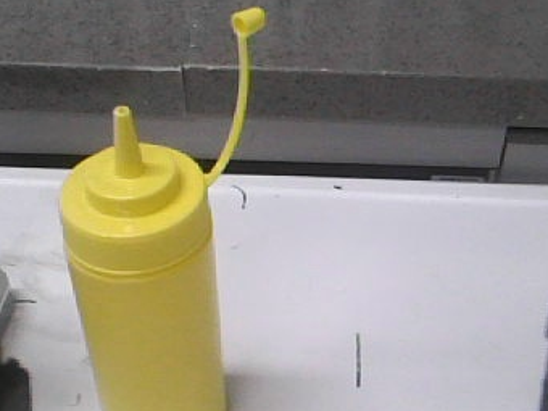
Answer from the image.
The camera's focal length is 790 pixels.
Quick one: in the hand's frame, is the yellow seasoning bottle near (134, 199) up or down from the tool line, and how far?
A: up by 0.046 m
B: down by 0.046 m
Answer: B
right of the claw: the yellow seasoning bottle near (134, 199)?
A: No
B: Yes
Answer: A
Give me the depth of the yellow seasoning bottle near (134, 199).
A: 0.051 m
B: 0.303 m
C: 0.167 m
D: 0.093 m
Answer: B
